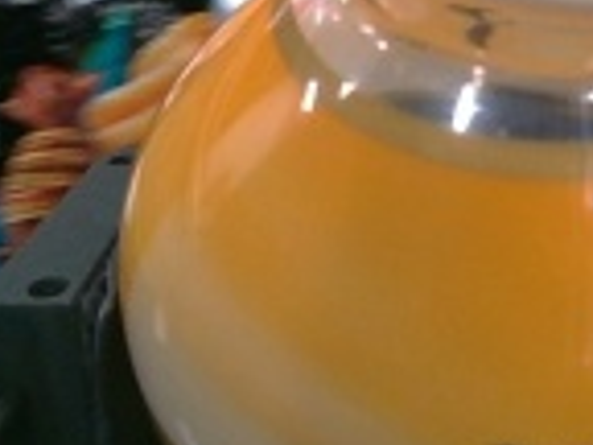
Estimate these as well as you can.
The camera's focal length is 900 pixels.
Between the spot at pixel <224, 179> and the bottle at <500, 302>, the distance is 22 mm.
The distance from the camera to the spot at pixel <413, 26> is 59 mm.
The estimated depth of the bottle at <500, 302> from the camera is 58 mm.
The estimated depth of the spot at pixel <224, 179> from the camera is 67 mm.
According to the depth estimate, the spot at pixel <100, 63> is 270 mm from the camera.
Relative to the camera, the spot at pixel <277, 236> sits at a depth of 64 mm.
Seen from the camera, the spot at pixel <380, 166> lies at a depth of 60 mm.
